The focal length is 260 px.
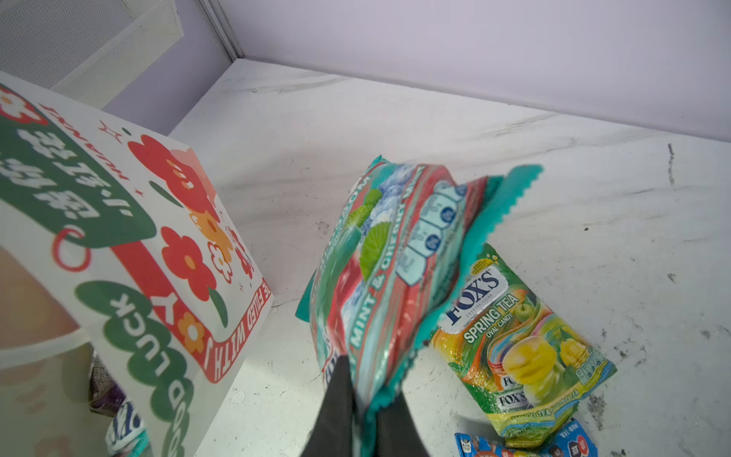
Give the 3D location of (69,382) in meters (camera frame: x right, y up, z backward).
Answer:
(-0.214, -0.111, -0.187)

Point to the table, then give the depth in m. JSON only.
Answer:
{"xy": [554, 178], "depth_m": 0.366}

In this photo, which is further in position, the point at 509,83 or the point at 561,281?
the point at 509,83

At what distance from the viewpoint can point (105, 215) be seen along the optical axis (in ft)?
0.376

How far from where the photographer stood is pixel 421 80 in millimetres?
500

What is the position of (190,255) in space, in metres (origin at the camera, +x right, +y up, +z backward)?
(-0.106, -0.020, -0.159)

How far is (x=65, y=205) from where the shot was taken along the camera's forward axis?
9.9 cm

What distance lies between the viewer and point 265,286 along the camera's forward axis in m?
0.313

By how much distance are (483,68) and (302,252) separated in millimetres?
415

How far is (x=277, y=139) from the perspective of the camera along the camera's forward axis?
477mm

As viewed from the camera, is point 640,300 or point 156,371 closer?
point 156,371

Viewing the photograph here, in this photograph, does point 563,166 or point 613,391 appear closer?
point 613,391

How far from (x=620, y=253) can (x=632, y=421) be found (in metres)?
0.167

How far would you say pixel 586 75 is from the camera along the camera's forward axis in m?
0.384

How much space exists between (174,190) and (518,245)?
378 millimetres

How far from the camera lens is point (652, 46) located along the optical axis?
0.330m

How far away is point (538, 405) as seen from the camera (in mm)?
229

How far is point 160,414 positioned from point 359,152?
39.3 cm
